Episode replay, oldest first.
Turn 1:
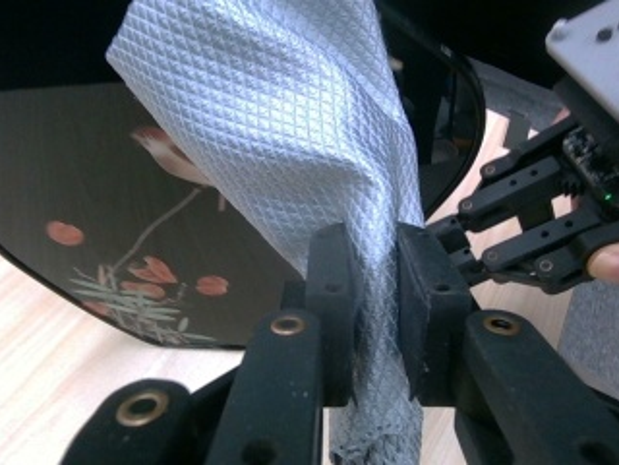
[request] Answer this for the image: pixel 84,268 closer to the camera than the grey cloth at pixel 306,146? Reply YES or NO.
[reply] NO
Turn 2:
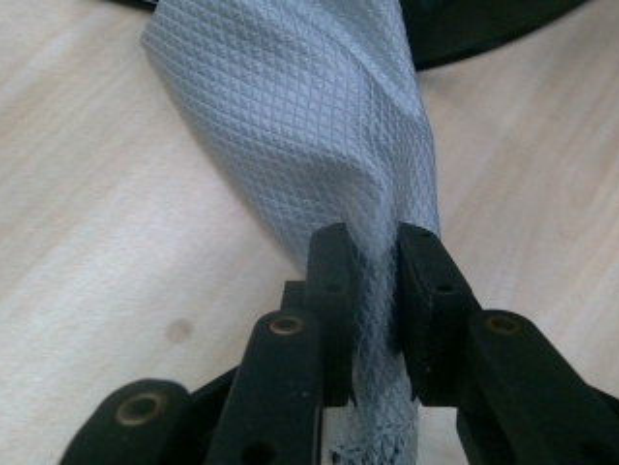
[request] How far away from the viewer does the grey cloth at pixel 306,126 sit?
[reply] about 92 millimeters
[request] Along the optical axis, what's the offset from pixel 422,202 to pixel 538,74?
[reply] about 51 millimeters
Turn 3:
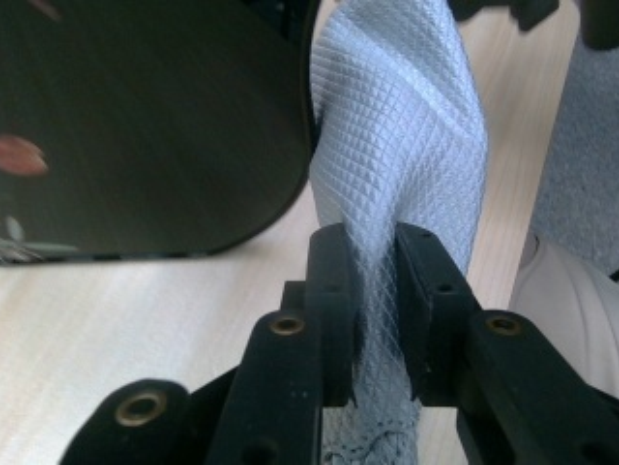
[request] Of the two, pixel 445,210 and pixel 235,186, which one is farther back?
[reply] pixel 235,186
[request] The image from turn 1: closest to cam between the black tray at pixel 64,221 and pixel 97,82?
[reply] pixel 97,82
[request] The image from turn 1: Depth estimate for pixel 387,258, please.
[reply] about 92 millimeters
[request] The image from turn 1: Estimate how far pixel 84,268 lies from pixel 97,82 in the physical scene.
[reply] about 107 millimeters
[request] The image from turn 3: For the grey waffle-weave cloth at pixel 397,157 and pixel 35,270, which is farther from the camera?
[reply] pixel 35,270
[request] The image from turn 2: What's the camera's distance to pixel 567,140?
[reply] about 150 millimeters
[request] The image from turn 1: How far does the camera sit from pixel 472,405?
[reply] about 70 millimeters
